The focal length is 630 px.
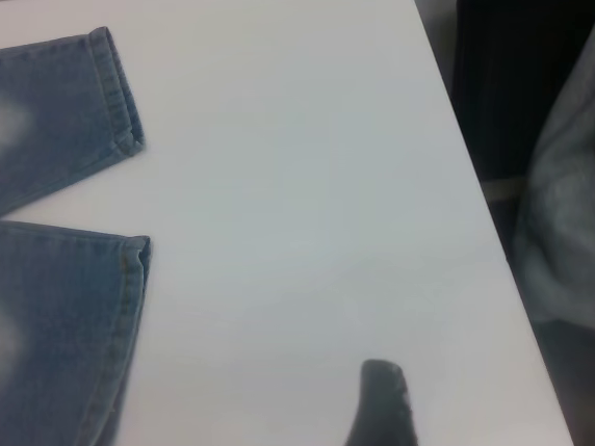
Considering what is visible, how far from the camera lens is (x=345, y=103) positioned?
56.0 centimetres

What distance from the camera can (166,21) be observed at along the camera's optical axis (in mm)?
639

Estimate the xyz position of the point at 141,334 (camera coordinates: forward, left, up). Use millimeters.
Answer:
(447, 109, -78)

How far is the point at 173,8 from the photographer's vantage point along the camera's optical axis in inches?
25.55

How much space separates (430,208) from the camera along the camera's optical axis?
0.490 m

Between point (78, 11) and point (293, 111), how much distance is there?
10.50 inches

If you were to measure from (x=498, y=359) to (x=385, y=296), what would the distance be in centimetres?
8.6

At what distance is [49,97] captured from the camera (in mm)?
586

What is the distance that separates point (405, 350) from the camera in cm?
42.6

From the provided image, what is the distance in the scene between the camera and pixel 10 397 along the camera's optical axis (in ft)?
1.397

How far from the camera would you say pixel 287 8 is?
25.11 inches

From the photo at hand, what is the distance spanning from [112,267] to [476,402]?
0.276 m

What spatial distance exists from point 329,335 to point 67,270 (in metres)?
0.204

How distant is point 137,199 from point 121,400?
0.548 ft

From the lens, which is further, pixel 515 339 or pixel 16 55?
pixel 16 55

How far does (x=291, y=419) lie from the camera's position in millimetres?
405

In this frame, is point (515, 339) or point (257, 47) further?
point (257, 47)

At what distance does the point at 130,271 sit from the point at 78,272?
3.9 cm

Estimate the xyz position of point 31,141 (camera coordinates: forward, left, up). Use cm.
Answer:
(55.6, 23.0, 7.0)

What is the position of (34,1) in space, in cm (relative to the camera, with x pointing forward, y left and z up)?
(67.0, 27.3, 23.0)
